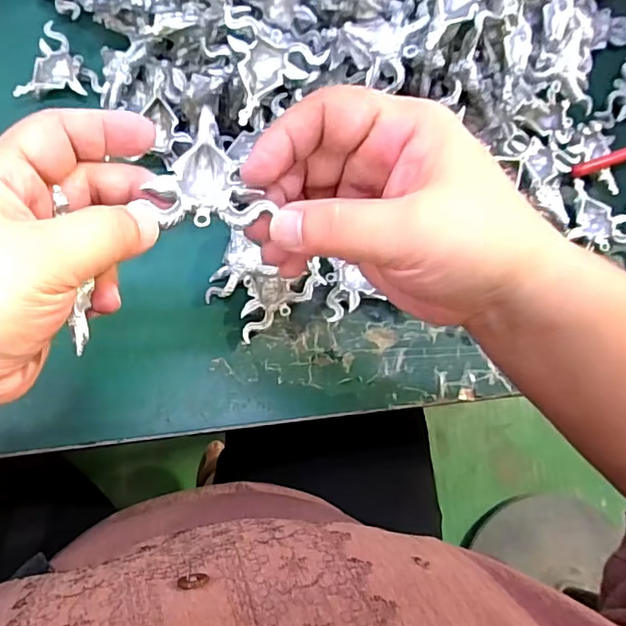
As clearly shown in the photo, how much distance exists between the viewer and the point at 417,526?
0.49m

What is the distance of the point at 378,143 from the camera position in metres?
0.22

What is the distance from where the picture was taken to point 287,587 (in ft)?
0.62

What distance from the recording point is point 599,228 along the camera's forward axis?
0.42m

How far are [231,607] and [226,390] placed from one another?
0.17 meters

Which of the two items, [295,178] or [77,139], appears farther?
[295,178]

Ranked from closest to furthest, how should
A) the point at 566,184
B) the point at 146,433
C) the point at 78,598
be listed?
the point at 78,598 → the point at 146,433 → the point at 566,184

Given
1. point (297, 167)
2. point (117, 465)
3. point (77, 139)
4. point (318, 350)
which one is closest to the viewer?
point (77, 139)

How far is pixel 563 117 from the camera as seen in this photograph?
44.1 cm

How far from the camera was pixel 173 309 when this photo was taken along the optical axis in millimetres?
345

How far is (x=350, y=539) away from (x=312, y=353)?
0.510 ft

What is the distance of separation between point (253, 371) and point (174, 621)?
188mm

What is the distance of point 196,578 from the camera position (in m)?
0.19

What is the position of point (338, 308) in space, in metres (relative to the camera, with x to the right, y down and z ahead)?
(0.012, 0.000, 0.349)

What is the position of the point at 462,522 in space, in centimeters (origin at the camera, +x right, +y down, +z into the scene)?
(29.3, 42.9, 108.3)

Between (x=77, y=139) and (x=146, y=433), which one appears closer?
(x=77, y=139)

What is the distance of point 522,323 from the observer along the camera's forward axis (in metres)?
0.23

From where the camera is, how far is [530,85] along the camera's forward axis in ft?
1.31

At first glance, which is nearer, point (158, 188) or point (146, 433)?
point (158, 188)

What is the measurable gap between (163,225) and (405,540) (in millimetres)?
168

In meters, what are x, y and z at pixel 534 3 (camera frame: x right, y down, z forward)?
(0.129, -0.185, 0.396)

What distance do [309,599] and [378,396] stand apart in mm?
184

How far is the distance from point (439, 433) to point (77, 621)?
101.0 cm
